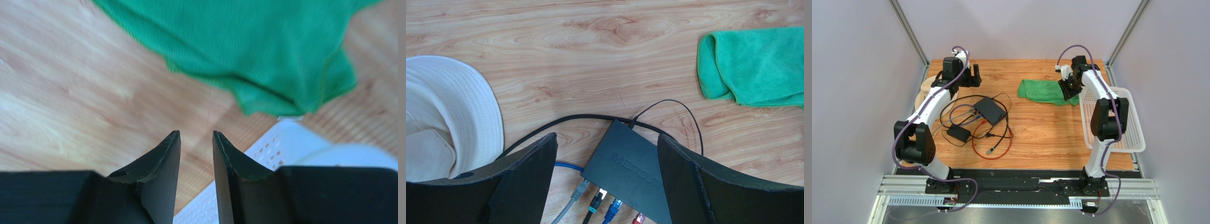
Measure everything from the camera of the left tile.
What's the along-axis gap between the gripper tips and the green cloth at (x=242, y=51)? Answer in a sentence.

Measured along the approach axis, the fingertips are short of the green cloth at (x=242, y=51) by 3 inches.

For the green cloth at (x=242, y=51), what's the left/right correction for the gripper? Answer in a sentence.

To line the gripper up with the green cloth at (x=242, y=51), it needs to move 2 inches to the right.

